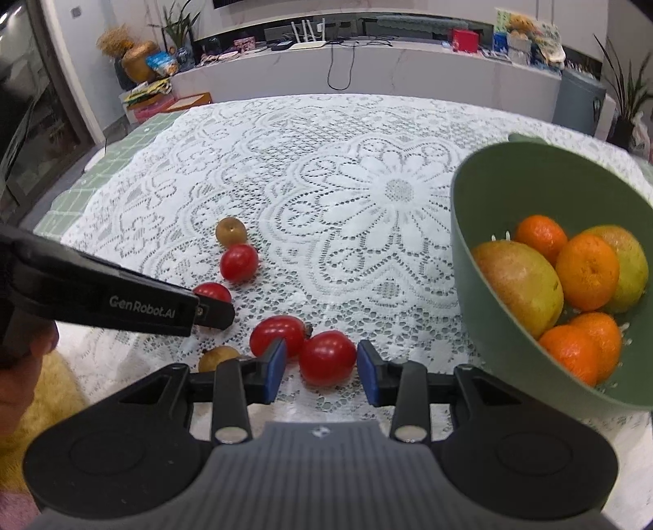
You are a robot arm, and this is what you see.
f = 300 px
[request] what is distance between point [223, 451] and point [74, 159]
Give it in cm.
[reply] 305.1
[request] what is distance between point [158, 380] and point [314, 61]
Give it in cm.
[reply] 178.9
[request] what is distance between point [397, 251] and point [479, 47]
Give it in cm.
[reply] 180.2
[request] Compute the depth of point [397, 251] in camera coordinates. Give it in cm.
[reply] 23.2
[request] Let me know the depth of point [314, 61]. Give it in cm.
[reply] 139.4
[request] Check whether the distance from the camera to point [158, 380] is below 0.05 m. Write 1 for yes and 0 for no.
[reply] 0
